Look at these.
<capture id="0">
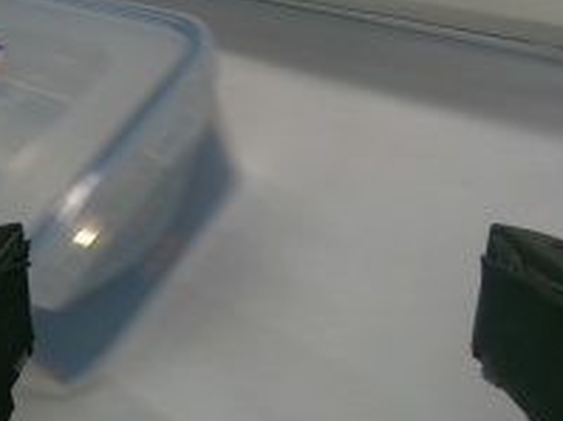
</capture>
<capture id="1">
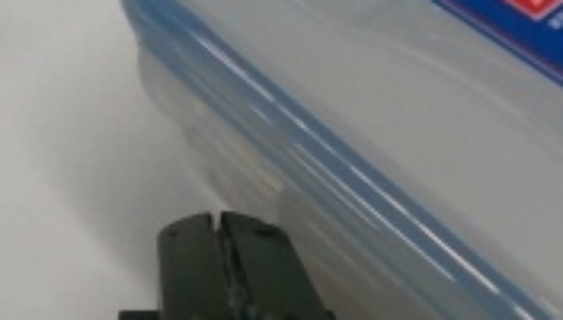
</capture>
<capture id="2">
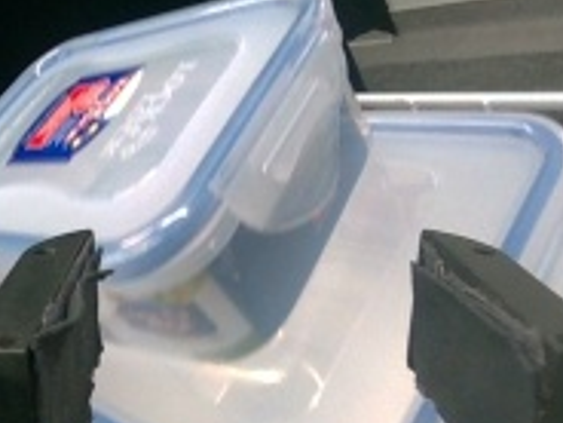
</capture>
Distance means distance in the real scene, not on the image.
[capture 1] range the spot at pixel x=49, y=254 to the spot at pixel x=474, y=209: 3 inches
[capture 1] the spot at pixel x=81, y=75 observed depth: 6 inches
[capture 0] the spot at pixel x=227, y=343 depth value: 8 inches
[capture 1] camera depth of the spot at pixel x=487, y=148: 5 inches
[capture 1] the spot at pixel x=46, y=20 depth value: 7 inches
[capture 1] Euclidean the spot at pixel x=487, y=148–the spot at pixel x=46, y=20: 4 inches
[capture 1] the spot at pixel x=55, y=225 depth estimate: 6 inches
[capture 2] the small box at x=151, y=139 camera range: 6 inches
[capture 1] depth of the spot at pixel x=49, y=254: 5 inches
